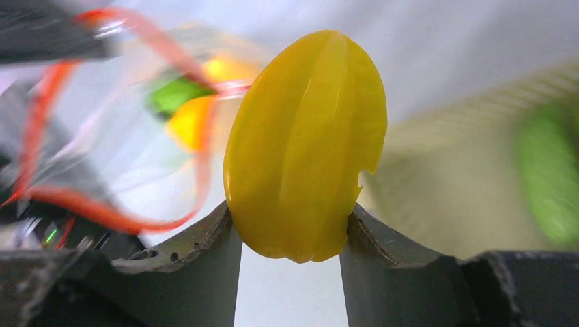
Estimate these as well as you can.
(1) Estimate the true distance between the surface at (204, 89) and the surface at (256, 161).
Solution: roughly 27.8 centimeters
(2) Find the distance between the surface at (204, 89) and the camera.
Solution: roughly 35.1 centimeters
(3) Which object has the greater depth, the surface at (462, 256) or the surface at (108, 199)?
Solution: the surface at (108, 199)
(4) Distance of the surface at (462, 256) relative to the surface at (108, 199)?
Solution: roughly 46.6 centimeters
